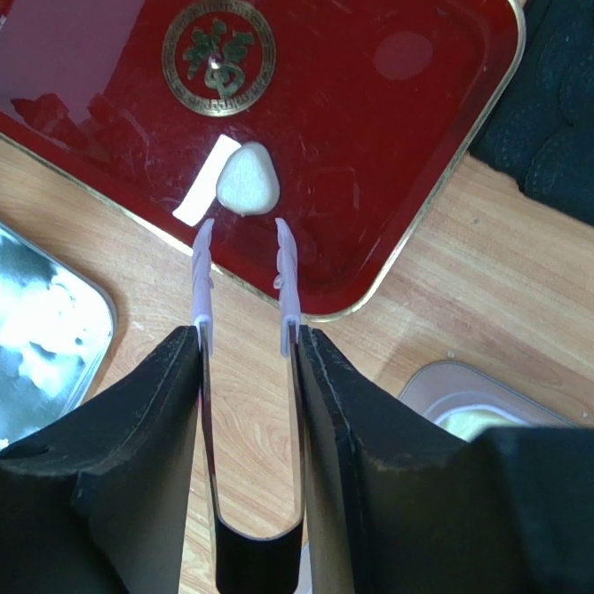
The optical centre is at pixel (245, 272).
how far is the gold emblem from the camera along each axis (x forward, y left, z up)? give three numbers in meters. (0.272, 0.012, 0.107)
